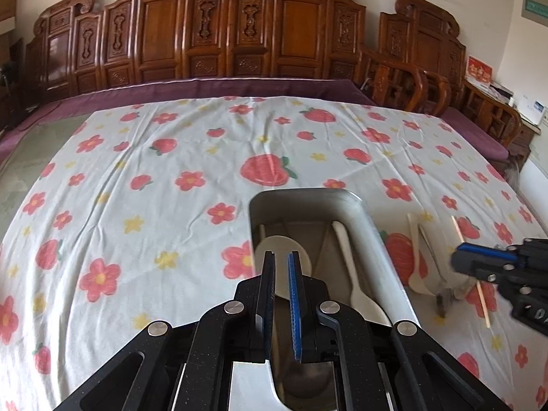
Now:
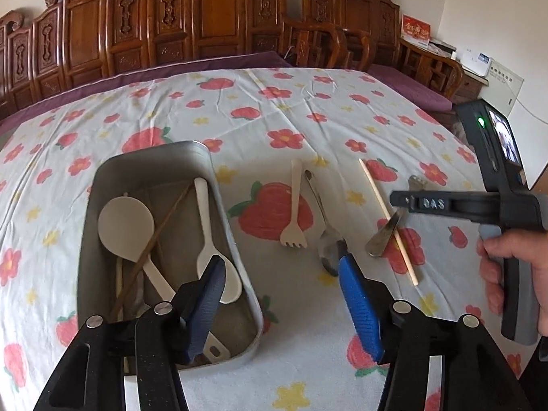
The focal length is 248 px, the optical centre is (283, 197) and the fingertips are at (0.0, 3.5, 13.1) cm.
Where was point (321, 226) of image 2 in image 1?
[436, 277]
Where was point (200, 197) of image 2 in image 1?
[342, 241]
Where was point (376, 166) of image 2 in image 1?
[465, 223]
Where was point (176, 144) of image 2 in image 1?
[327, 190]
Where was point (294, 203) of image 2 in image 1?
[416, 255]
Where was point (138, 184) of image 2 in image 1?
[276, 218]
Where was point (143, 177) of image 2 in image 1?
[284, 213]
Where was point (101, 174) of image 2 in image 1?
[252, 207]
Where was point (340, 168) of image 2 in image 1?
[441, 224]
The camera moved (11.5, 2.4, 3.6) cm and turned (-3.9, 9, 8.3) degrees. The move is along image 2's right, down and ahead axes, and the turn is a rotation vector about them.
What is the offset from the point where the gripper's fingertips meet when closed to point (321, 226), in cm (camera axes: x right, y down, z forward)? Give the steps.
Match in image 1: (436, 277)
Lens distortion: too large to triangulate
Estimated depth ≈ 24.9 cm
Right of the camera = (x - centre x) * depth / focal length = (321 - 283) * 24.9 / 248 = 3.8 cm
Down from the camera = (y - centre y) * depth / focal length = (226 - 197) * 24.9 / 248 = 2.9 cm
Offset = (right, down, depth) - fingertips = (3.8, 2.9, 24.9) - (0.0, 3.5, 13.1) = (3.8, -0.6, 11.8) cm
If I closed now, would that point be between the fingertips? no
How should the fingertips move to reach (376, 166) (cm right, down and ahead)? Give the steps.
Match in image 1: (465, 223)
Lens distortion: too large to triangulate
Estimated depth ≈ 33.5 cm
Right of the camera ≈ 13.4 cm
Down from the camera ≈ -4.5 cm
Offset = (right, down, depth) - fingertips = (13.4, -4.5, 33.5) - (0.0, 3.5, 13.1) = (13.4, -8.0, 20.4) cm
If I closed now, would that point be between the fingertips? no
